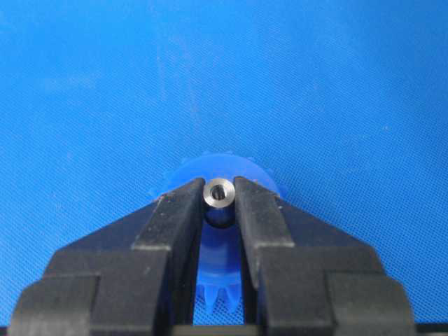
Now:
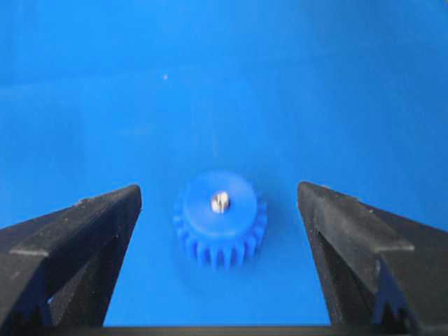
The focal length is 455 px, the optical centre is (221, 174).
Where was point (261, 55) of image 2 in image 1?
out of view
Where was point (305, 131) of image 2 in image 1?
[326, 80]
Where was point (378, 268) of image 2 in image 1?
on the gripper
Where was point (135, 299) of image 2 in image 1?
out of view
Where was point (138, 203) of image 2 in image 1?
on the gripper
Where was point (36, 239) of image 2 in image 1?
on the gripper
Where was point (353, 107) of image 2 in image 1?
[397, 42]
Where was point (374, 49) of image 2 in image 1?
out of view
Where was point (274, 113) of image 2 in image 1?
[278, 52]
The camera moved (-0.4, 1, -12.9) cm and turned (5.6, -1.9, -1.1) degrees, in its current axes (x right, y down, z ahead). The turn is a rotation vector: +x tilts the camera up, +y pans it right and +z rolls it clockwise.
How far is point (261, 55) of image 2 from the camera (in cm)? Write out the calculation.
Match in image 1: out of view, so can't triangulate
Depth by eye ≈ 41.3 cm
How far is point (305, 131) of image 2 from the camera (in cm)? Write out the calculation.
Match in image 1: (326, 80)
Lens distortion: small
With the camera's turn undone = (326, 80) rotated by (-5.6, 1.9, 1.1) degrees = (342, 127)
Parallax in x = 342 − 305 = 37 px
Pixels from centre = 342 − 221 = 121 px
Depth = (focal length × move right − pixels from centre × move ahead) ÷ parallax = (455 × (-0.4) − 121 × (-12.9)) ÷ 37 = (-182 − (-1560.9)) ÷ 37 = 1378.9 ÷ 37 = 37.3 cm
